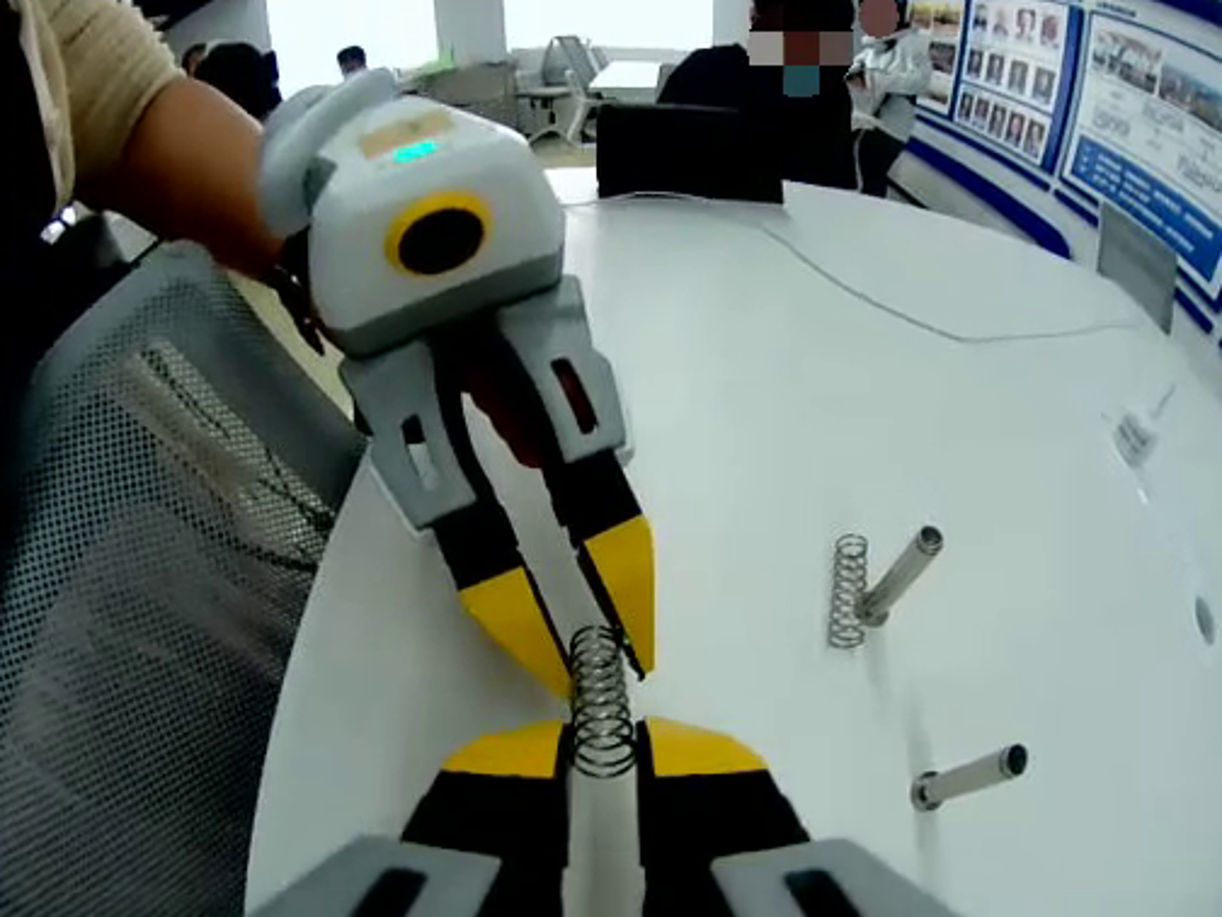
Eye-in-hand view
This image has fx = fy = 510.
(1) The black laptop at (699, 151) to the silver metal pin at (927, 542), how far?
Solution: 50.0 centimeters
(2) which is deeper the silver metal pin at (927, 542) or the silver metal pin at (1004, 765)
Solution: the silver metal pin at (927, 542)
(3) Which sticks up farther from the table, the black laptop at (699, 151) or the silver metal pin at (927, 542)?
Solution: the black laptop
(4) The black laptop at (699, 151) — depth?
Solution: 47.5 centimeters
